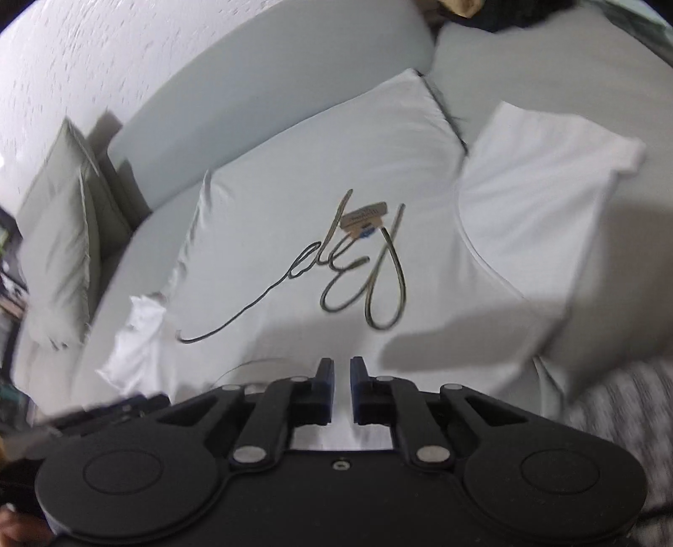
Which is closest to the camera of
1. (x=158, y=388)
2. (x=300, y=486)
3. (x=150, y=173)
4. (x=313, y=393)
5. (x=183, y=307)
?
(x=300, y=486)

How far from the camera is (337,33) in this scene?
1.262ft

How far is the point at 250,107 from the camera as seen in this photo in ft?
1.65

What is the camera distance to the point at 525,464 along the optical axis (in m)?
0.05

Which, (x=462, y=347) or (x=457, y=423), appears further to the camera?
(x=462, y=347)

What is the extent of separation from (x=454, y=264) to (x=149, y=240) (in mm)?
658

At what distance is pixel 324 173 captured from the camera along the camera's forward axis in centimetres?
39.2

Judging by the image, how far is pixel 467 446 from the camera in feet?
0.21

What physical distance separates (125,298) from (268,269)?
0.41 meters

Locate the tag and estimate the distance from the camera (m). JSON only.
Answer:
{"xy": [365, 217], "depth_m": 0.313}

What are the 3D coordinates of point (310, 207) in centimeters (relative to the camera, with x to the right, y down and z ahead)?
(-4.3, -10.3, 36.5)

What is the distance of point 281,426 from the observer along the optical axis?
6.8 cm

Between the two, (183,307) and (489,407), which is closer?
(489,407)

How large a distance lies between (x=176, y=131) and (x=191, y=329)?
0.50 metres

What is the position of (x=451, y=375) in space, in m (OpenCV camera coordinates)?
(0.070, 0.054, 0.194)

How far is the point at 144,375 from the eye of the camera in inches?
13.69

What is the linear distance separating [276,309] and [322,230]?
9.9cm

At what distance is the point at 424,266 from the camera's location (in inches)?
9.91
